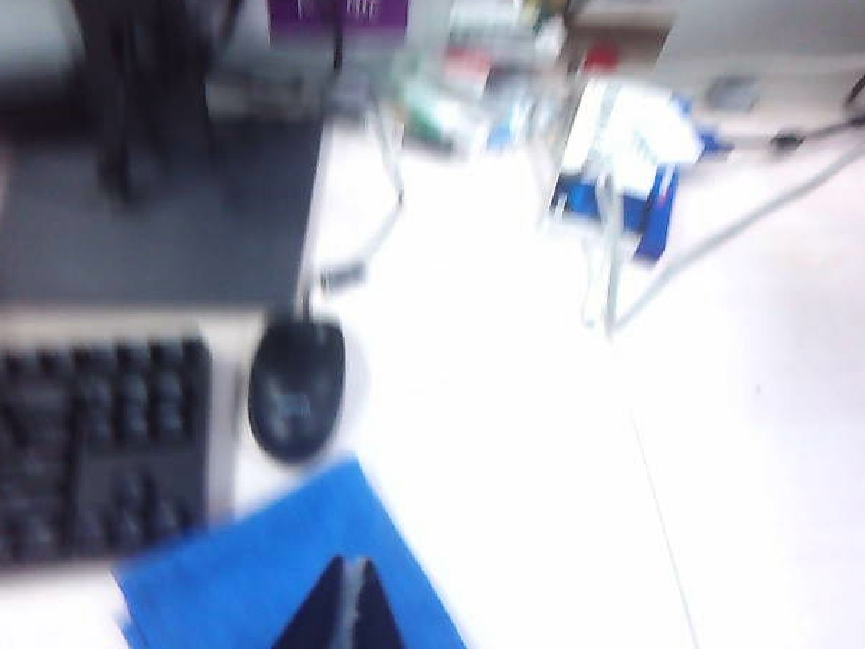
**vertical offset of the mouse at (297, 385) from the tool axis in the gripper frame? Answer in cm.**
Move the gripper 16.1 centimeters down.

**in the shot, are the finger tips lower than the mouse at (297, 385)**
Yes.

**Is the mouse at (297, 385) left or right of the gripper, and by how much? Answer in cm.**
For the mouse at (297, 385): 6.7 centimeters left.

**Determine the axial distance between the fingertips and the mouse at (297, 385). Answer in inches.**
The mouse at (297, 385) is 10.4 inches ahead.

